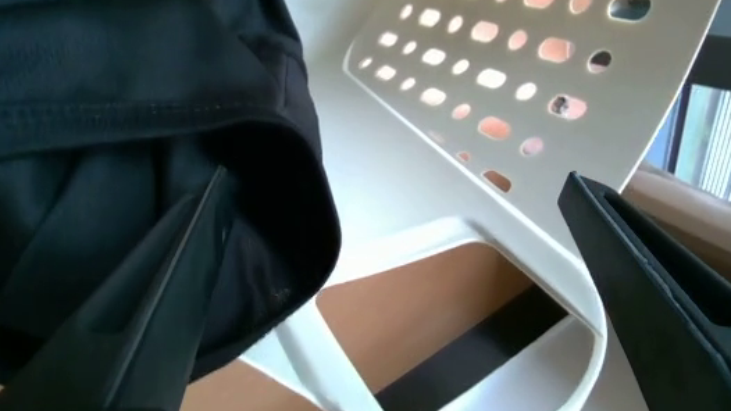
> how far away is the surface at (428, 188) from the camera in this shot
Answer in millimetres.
287 mm
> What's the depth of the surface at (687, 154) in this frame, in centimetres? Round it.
75 cm
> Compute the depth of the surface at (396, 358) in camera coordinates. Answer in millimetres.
771 mm
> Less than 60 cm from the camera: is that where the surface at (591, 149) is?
yes
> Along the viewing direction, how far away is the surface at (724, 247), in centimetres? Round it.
52 cm
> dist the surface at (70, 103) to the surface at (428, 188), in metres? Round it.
0.21 m
